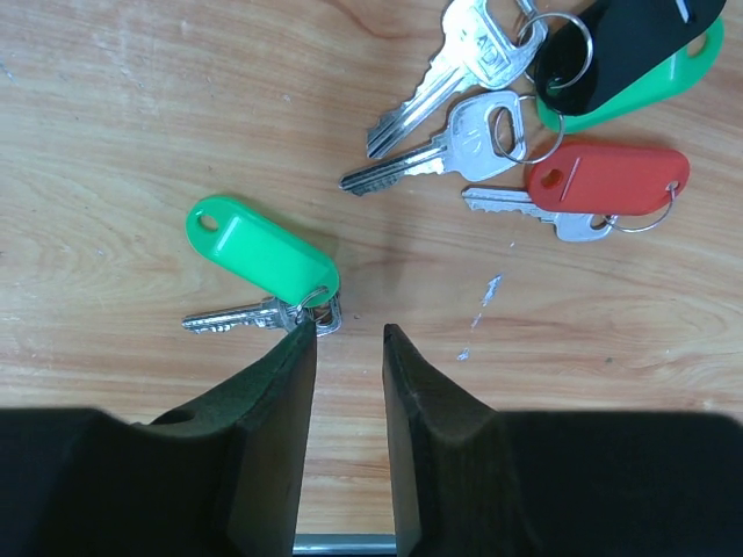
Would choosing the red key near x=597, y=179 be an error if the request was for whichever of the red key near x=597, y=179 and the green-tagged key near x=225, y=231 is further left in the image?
yes

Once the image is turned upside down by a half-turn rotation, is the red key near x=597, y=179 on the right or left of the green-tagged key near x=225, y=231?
left

